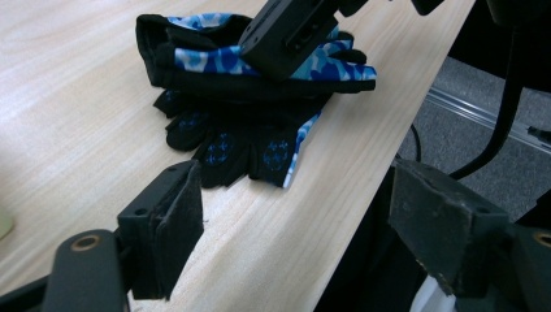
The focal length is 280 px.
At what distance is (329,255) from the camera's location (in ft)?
0.427

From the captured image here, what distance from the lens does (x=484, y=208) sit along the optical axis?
6.3 cm

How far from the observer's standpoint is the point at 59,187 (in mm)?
138

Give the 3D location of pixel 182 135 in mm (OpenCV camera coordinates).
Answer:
(-51, -11, 155)

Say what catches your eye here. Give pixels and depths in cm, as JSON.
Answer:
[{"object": "gloves", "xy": [260, 98], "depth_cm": 14.3}]

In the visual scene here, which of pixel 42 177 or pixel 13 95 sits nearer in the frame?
pixel 42 177

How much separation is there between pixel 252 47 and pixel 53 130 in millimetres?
124

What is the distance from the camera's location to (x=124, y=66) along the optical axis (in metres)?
0.189

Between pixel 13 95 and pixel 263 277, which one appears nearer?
pixel 263 277

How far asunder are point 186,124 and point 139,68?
0.067 meters

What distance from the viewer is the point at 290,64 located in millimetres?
126

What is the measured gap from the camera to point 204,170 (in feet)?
0.476

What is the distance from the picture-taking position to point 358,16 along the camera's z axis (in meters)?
0.246

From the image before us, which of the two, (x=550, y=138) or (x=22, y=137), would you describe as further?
(x=550, y=138)

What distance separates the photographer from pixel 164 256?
0.216 ft

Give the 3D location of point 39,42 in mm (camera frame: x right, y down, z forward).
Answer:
(-166, -80, 197)

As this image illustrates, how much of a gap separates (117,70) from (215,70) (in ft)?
0.308

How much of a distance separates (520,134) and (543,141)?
0.270 feet
